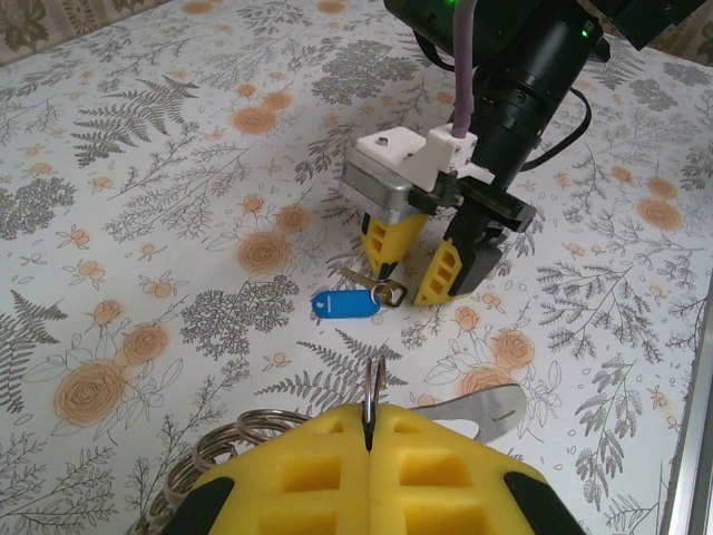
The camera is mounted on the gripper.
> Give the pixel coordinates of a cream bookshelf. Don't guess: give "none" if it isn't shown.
none
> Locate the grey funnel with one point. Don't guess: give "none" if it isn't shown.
none
> Can you see a blue tag?
yes
